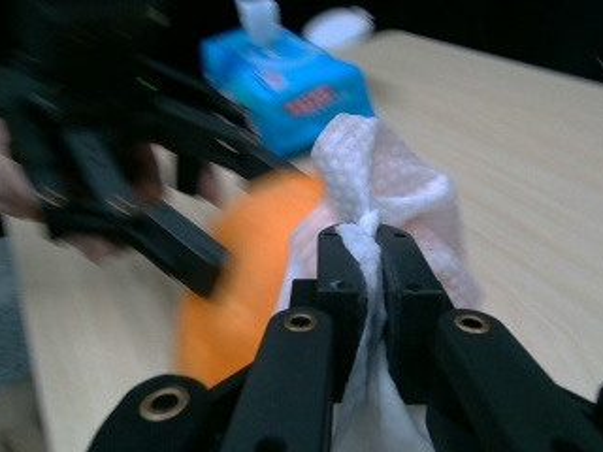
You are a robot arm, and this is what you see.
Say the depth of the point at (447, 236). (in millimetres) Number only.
135

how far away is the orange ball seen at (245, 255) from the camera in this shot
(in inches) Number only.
5.1

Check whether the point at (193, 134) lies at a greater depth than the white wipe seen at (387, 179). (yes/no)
yes

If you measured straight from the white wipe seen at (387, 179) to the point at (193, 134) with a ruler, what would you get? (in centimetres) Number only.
9.8

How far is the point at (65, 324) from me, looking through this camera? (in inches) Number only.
10.7

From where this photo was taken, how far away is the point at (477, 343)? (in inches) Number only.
2.5

